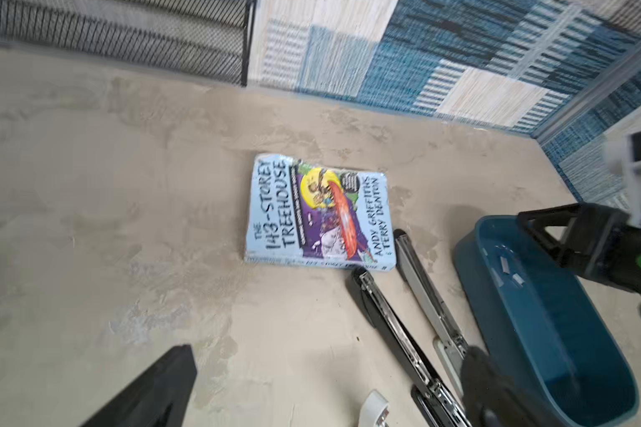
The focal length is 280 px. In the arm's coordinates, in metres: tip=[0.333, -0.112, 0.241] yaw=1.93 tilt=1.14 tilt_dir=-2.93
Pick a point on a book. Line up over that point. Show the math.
Book: pixel (320, 213)
Where the gripper would land: (248, 407)
Offset right in the picture ≈ 0.057 m
Offset up in the picture ≈ 0.195 m
Picture right, in the arm's axes = (cos(yaw), sin(yaw)) = (cos(1.93), sin(1.93)) = (-0.352, 0.936)
Picture up, in the arm's axes = (-sin(yaw), cos(yaw)) = (-0.936, -0.352)
Move = offset right × picture right + offset up × picture up = 0.057 × (-0.352, 0.936) + 0.195 × (-0.936, -0.352) = (-0.203, -0.015) m
Goal = tip + move = (0.333, -0.112) + (-0.203, -0.015) = (0.130, -0.127) m
Length of the move = √((-0.203)² + (-0.015)²) = 0.204 m
Already lined up (within 0.02 m)? 0.204 ≥ 0.02, so no
